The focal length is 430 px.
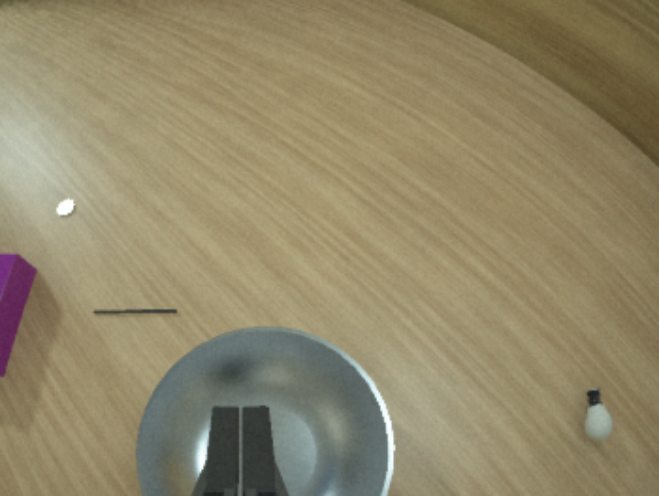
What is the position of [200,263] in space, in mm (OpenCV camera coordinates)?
(-100, 11, 322)

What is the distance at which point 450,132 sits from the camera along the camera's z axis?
1.294 ft

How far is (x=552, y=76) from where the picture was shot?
45.8cm

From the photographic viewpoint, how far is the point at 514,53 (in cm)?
47.7

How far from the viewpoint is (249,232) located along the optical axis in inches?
13.21

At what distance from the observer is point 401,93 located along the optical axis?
421mm

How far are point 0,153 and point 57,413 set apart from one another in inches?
13.55

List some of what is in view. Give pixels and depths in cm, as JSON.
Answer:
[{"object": "coin", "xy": [66, 208], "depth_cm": 34.9}, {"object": "bulb", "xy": [597, 417], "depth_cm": 24.9}, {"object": "bowl", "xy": [307, 429], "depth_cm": 25.8}]

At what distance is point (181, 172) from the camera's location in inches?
14.49

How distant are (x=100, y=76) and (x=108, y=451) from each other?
17.39 inches

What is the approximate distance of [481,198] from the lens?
0.36 metres

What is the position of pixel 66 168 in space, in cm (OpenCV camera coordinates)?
(-26.3, -9.2, 37.8)

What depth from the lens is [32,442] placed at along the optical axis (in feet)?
0.80
